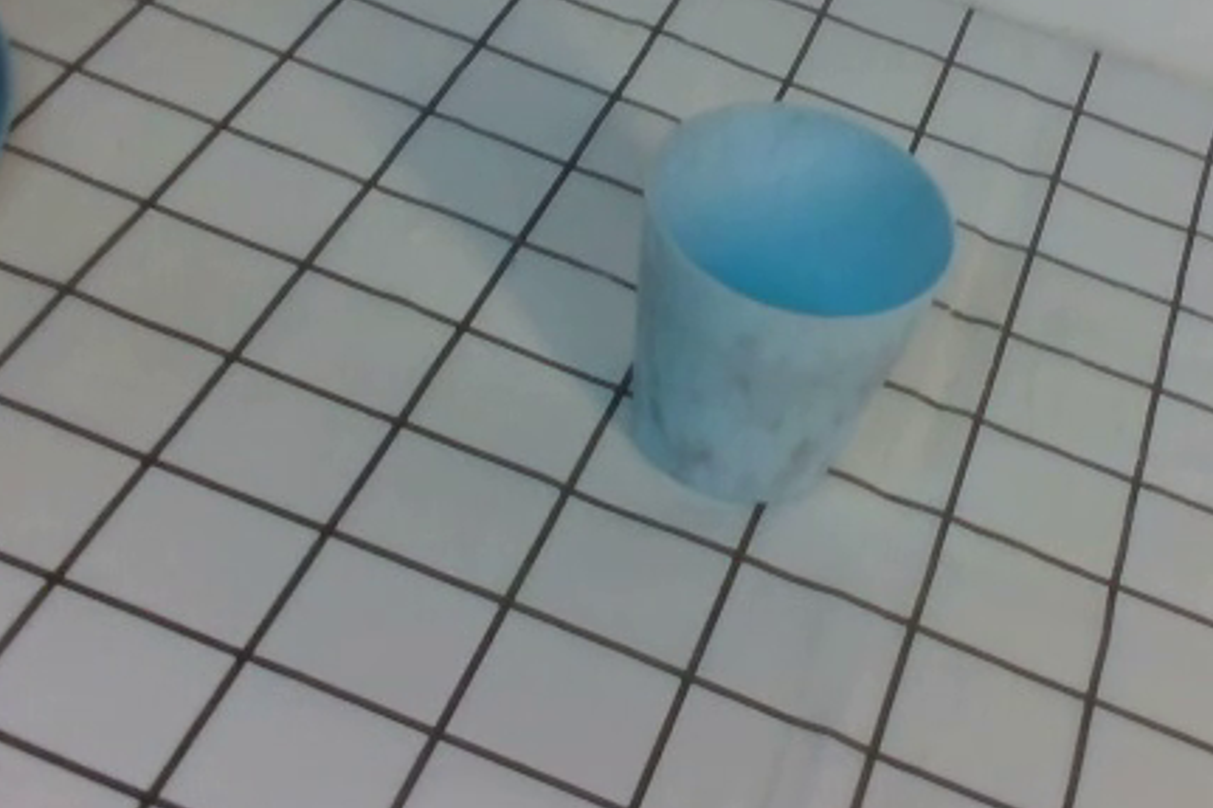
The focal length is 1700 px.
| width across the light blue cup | 67 mm |
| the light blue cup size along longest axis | 105 mm |
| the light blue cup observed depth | 386 mm |
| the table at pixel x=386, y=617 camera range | 412 mm |
